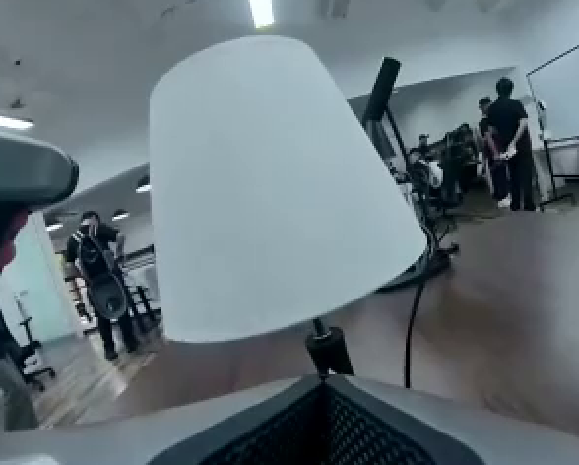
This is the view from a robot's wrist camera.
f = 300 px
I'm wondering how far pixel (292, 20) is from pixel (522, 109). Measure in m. approx. 3.166 meters
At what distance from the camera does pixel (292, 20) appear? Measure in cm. approx. 361.4 centimeters
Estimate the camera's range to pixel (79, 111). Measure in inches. approx. 144.4 inches
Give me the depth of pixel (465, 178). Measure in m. approx. 3.898 meters
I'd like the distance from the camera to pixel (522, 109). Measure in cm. approx. 253.7 centimeters
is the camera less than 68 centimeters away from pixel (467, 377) yep
